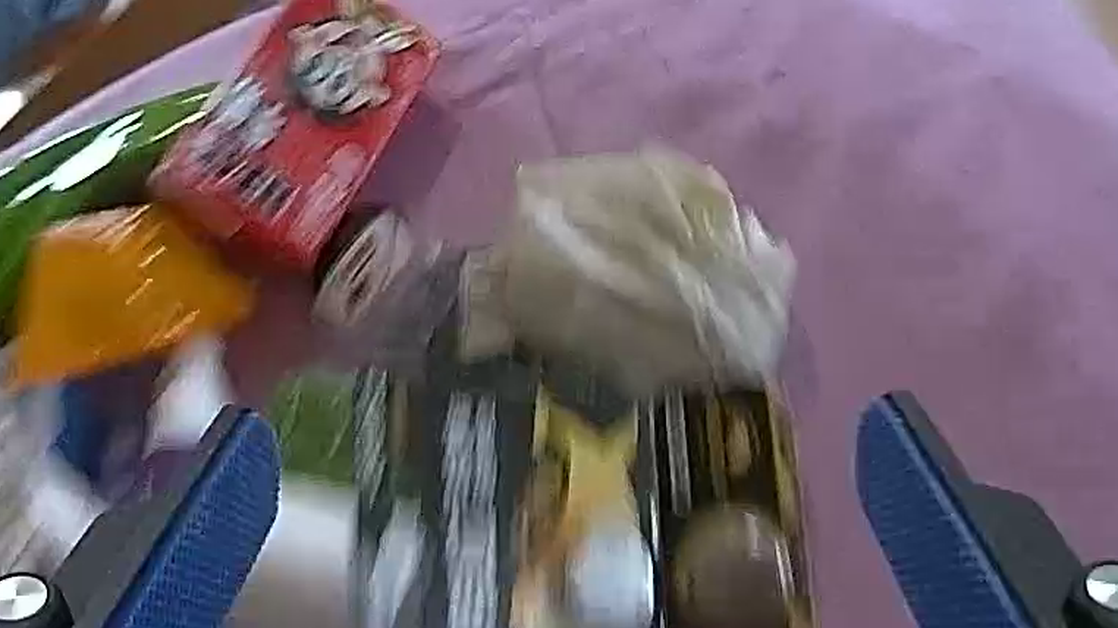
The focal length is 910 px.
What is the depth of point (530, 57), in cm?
27.7
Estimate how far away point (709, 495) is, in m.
0.170
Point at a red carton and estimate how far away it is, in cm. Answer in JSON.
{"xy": [273, 162], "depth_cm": 23.3}
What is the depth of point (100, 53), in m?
0.782
